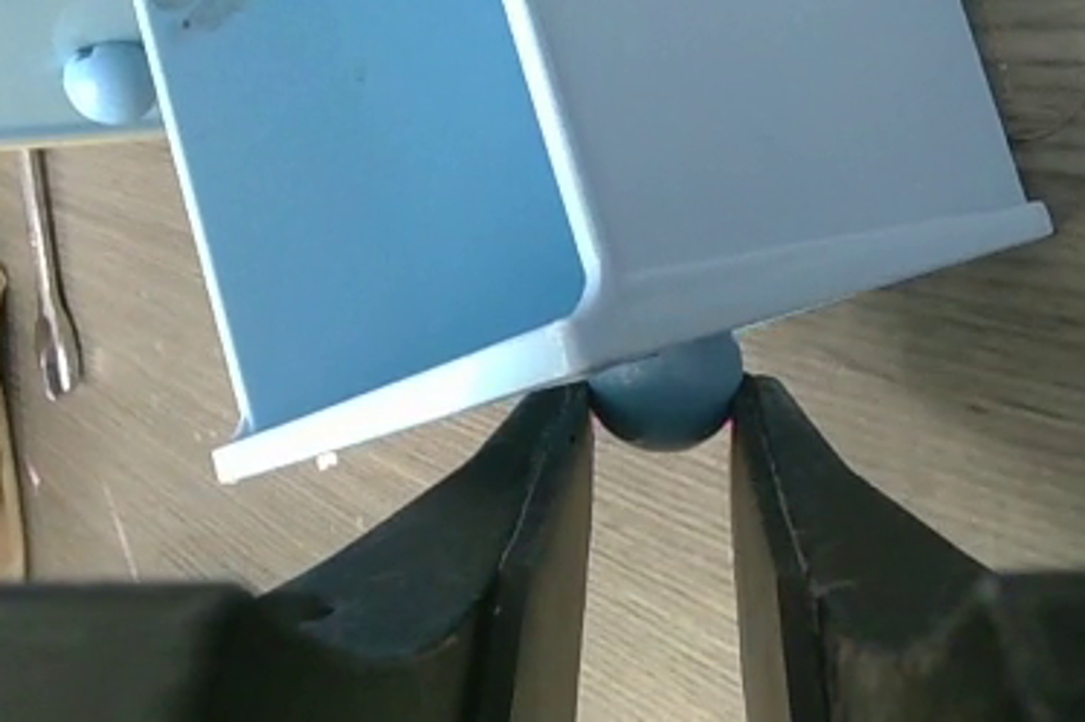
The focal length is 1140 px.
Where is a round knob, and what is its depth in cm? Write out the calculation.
Location: (108, 85)
Endpoints: (98, 44), (119, 126)
Size in pixels = sqrt((119 - 98)^2 + (126 - 44)^2) = 85 px
Real size ≈ 1.8 cm
Distance from the camera = focal length * real size / size in pixels = 1140 * 1.8 / 85 = 24.1 cm
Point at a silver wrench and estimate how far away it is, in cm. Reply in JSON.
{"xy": [59, 346], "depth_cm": 41.6}
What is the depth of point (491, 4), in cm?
17.9
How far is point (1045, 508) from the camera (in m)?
0.142
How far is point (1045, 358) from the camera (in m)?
0.140
